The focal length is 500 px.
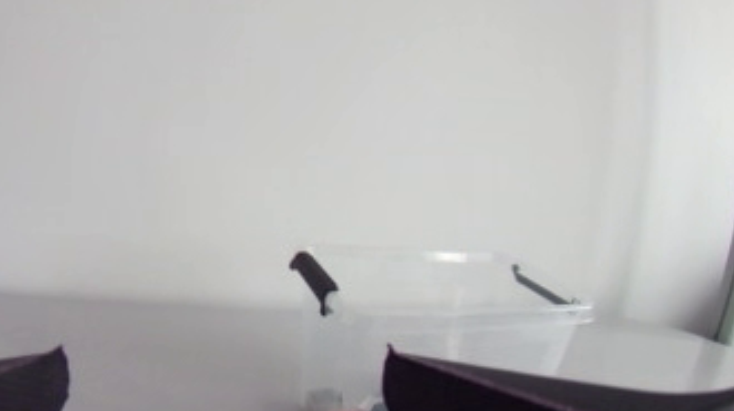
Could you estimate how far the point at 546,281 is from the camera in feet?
1.850

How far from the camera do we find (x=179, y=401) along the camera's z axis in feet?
1.625

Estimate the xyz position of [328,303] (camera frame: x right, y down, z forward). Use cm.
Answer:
(-2.9, 7.7, 39.3)

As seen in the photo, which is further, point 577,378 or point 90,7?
point 577,378

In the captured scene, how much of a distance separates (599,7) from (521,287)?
680mm

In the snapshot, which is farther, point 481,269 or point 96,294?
point 96,294

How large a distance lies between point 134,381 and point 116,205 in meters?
0.303

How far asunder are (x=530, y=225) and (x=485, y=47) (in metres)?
0.340

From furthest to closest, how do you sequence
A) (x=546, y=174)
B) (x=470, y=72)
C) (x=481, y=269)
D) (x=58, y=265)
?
(x=546, y=174) → (x=470, y=72) → (x=58, y=265) → (x=481, y=269)

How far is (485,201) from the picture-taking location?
90.6 centimetres

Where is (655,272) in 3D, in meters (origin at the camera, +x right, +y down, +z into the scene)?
(0.743, 0.148, 1.121)

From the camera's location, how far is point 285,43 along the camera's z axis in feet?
2.425

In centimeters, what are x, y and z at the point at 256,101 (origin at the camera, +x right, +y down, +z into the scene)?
(-16.2, -16.0, 74.1)

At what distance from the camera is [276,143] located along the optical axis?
0.764 meters

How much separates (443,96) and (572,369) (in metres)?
0.486

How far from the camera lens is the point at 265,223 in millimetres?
783

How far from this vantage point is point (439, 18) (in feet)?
2.668

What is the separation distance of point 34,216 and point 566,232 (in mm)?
983

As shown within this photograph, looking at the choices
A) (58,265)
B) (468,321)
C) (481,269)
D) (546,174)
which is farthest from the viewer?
(546,174)

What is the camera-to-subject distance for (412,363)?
101 mm

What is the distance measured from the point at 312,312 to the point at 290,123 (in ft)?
1.287

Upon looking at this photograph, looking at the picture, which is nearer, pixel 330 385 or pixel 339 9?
pixel 330 385

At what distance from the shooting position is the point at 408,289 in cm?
58.2
